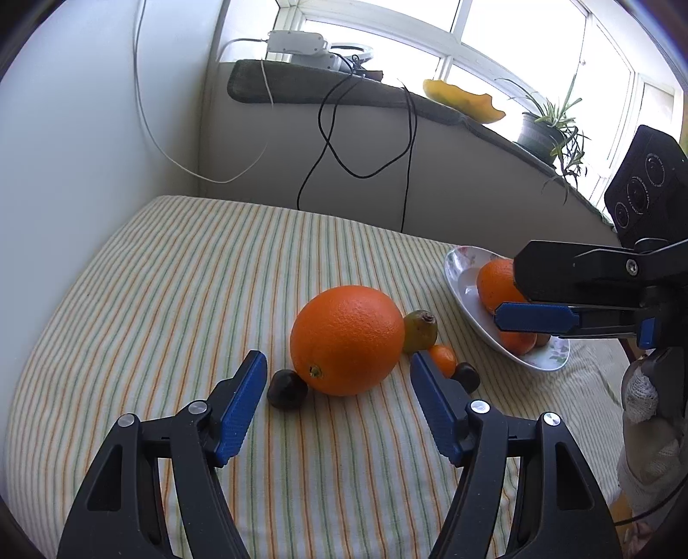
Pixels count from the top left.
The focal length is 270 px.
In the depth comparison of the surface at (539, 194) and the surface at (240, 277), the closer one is the surface at (240, 277).
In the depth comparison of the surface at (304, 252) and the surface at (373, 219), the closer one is the surface at (304, 252).
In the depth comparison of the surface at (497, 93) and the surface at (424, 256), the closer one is the surface at (424, 256).
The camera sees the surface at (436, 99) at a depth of 0.440m.
